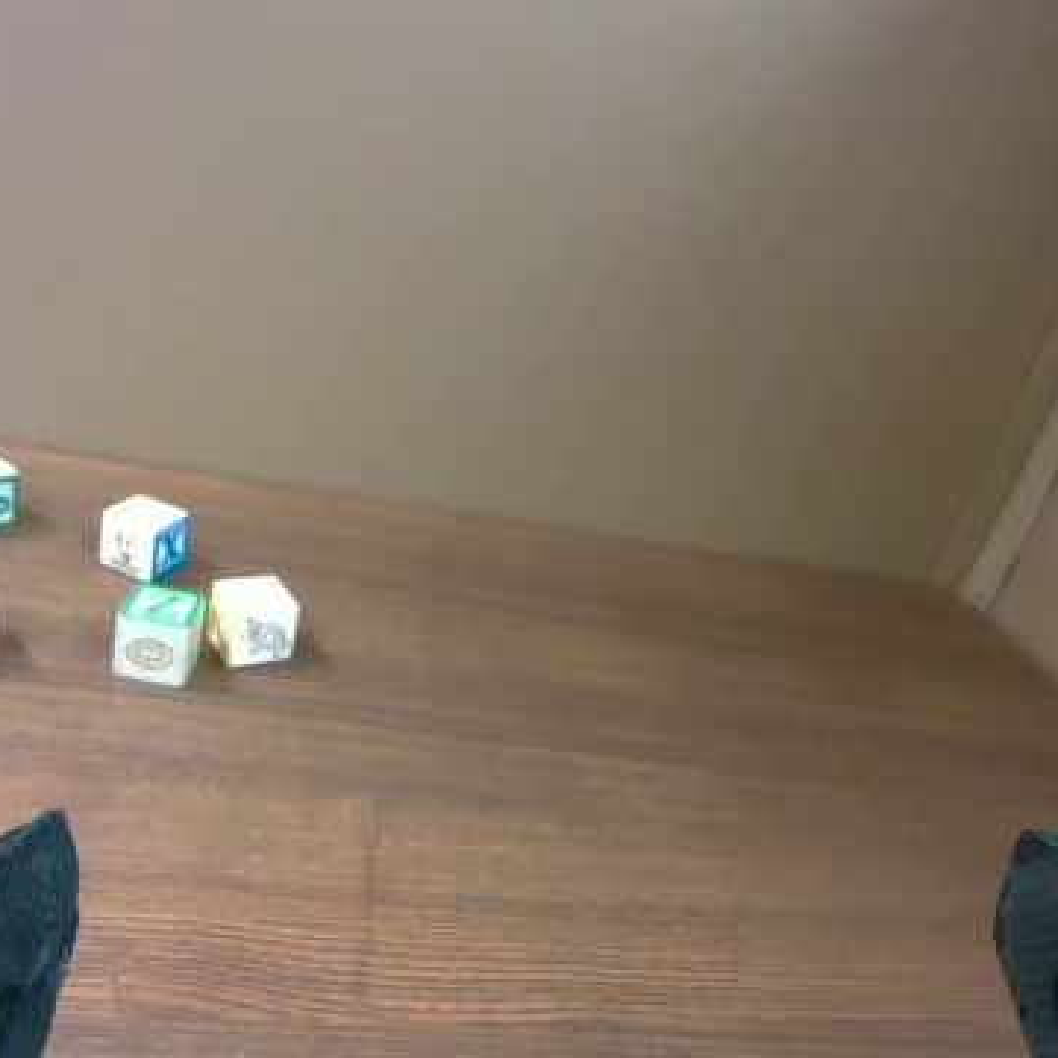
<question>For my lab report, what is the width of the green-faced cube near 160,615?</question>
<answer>33 mm</answer>
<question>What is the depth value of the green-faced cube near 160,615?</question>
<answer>401 mm</answer>
